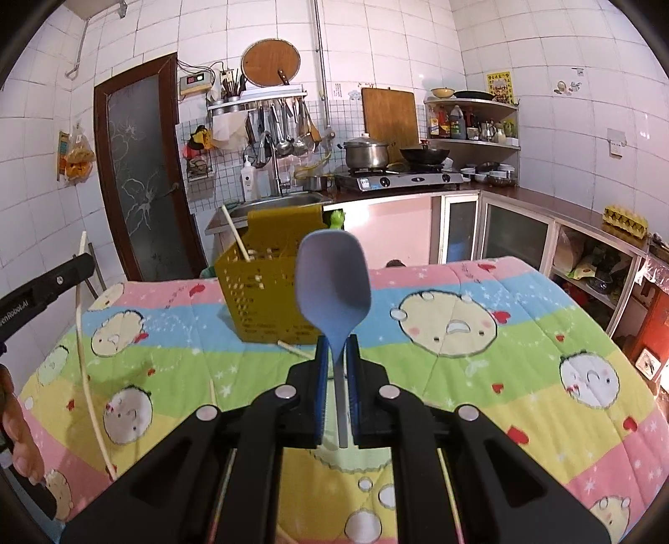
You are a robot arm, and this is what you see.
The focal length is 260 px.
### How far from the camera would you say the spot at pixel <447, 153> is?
Approx. 134 centimetres

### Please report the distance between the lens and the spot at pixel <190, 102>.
Approx. 111 centimetres

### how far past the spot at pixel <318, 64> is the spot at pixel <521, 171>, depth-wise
Approx. 20 centimetres

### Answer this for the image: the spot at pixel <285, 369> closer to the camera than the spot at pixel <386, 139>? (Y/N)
Y

